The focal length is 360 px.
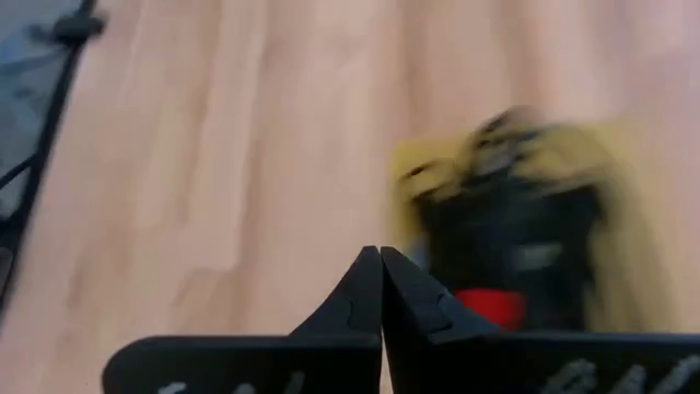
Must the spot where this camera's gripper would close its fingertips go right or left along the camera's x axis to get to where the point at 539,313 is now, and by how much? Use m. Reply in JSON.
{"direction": "right", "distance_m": 0.081}

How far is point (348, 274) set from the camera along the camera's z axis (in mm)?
86

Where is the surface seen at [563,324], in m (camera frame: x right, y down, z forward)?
(0.105, 0.061, 0.173)

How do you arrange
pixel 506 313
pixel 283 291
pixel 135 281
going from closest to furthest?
pixel 506 313 < pixel 283 291 < pixel 135 281

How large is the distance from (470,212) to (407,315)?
0.469ft

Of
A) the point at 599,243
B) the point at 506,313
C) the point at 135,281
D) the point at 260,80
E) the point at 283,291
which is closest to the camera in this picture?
the point at 506,313

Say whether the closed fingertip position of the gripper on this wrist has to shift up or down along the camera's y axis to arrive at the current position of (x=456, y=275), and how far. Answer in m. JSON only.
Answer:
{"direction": "down", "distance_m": 0.021}

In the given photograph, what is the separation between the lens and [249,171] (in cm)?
27.4

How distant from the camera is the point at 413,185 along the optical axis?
0.809 feet

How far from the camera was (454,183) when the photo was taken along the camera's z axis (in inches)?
8.75

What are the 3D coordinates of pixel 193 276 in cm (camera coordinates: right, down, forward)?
(-11.1, 5.5, 25.7)

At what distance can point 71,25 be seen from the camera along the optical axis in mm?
350

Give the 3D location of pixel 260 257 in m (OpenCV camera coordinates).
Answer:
(-0.061, 0.041, 0.252)

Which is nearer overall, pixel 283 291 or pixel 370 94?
pixel 283 291

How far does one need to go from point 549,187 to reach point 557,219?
0.019 m

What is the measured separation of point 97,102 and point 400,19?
0.278 m

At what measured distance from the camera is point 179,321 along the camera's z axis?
250 millimetres

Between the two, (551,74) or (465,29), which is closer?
(551,74)

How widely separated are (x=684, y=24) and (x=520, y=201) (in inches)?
7.58

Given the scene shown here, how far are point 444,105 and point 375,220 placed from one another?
0.098 meters

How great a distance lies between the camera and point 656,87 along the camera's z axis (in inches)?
9.34

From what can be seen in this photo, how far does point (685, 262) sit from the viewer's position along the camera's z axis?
0.674 feet

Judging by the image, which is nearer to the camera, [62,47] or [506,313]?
[506,313]

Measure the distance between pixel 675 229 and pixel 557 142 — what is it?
8.2 centimetres

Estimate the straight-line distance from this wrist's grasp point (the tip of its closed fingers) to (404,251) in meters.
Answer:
0.126

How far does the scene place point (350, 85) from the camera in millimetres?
280

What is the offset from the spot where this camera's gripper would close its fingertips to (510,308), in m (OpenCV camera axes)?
(0.066, 0.033, 0.059)
